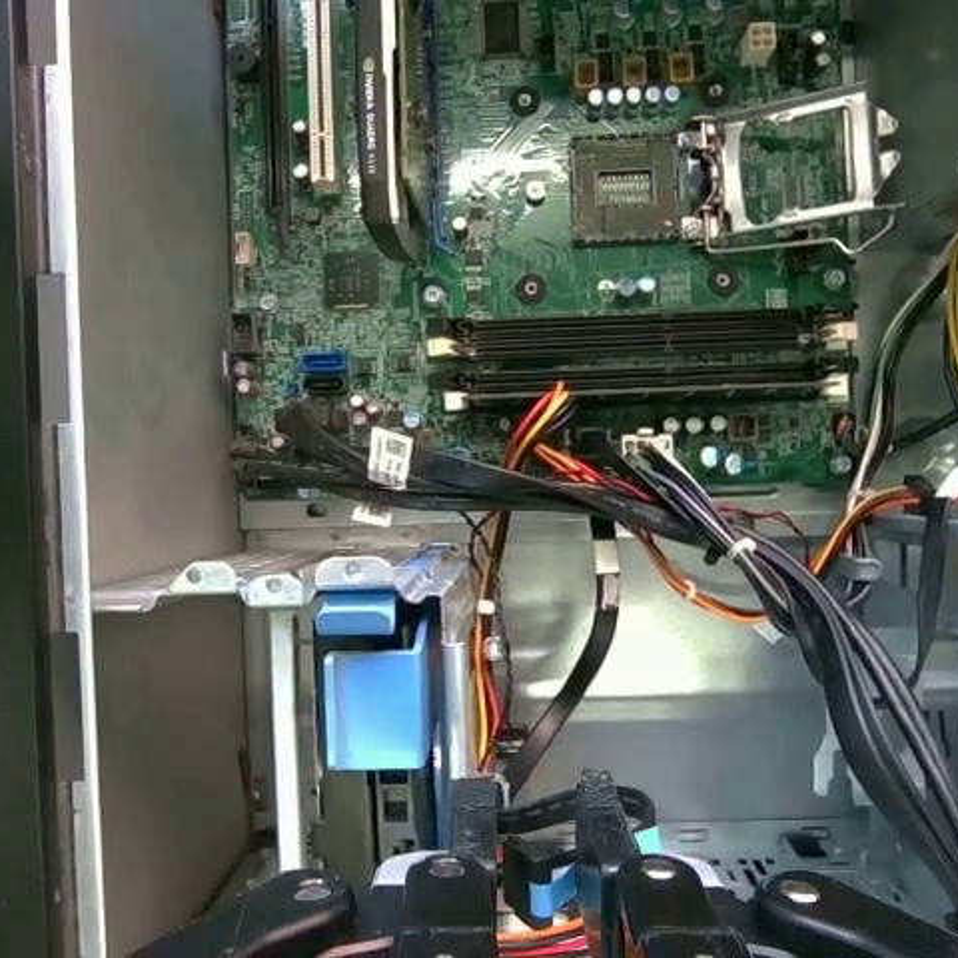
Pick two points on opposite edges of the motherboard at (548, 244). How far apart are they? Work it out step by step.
Real span ≈ 23.7 cm
Edge pixels: (232, 244), (841, 244)
Span in pixels = 841 − 232 = 609 px
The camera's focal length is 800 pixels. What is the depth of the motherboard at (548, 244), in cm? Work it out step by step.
Depth = focal length × real span / span in pixels = 800 × 23.7 / 609 = 31.1 cm
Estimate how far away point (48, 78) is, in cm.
16.6
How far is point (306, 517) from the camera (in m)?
0.327
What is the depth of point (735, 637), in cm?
32.7
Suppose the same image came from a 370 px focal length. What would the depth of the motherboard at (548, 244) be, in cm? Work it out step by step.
Depth = focal length × real span / span in pixels = 370 × 23.7 / 609 = 14.4 cm
